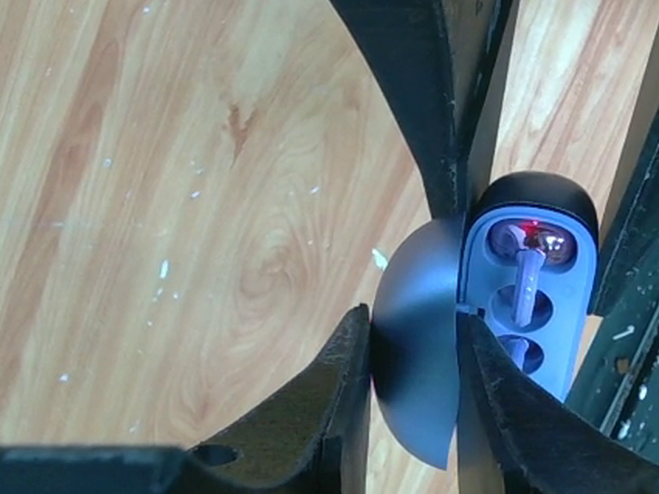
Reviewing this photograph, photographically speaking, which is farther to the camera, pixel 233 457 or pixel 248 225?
pixel 248 225

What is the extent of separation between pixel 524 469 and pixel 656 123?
0.059m

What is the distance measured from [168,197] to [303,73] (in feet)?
0.274

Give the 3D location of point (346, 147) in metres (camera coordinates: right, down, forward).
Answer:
(0.009, -0.046, 0.316)

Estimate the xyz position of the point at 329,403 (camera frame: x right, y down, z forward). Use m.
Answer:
(0.000, 0.022, 0.093)

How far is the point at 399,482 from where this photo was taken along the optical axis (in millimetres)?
346

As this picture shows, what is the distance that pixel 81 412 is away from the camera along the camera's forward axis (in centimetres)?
33.7

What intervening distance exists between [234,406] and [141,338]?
2.17 inches

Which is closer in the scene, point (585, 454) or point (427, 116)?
point (585, 454)

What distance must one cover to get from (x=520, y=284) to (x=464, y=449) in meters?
0.037

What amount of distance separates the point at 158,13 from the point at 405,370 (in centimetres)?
23.3

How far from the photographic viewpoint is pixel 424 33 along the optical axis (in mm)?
95

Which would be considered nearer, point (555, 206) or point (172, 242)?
point (555, 206)

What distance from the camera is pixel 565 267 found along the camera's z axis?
0.131 m

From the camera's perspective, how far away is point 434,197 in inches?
5.25

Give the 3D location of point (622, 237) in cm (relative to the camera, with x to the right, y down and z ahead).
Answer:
(5.5, -0.2, 11.9)

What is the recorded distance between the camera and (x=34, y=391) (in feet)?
1.098

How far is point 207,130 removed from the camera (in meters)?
0.314

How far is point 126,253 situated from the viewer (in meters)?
0.324

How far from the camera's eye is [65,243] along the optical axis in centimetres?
32.3

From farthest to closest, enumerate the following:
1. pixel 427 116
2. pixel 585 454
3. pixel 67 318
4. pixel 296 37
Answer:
pixel 67 318 > pixel 296 37 > pixel 427 116 > pixel 585 454

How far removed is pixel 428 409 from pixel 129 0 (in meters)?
0.244

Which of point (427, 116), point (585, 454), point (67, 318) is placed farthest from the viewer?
point (67, 318)
